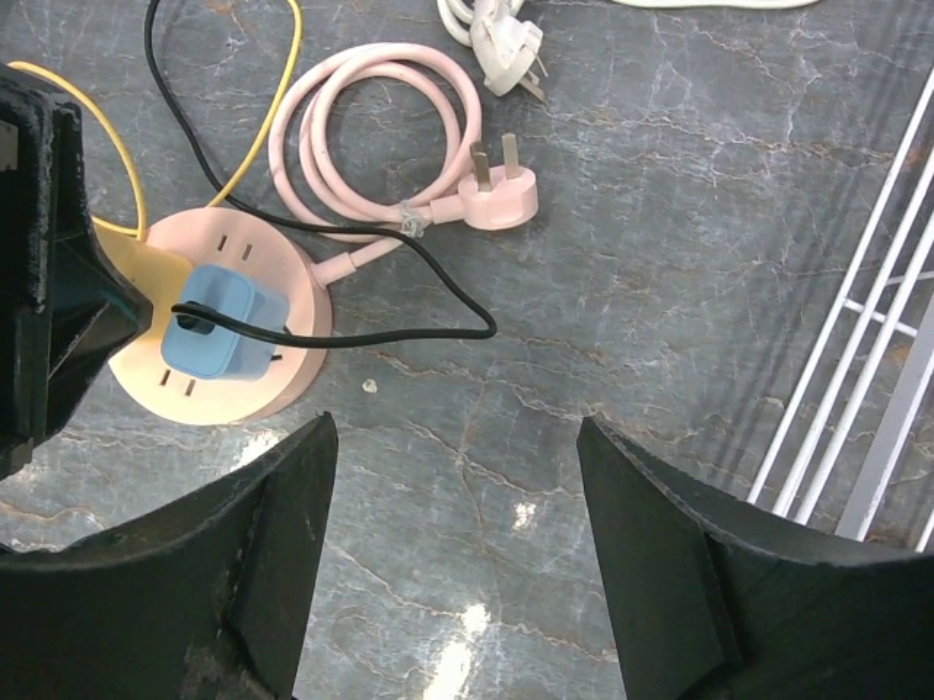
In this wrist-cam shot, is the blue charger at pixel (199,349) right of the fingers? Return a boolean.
False
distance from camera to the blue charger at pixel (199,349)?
Around 21.2cm
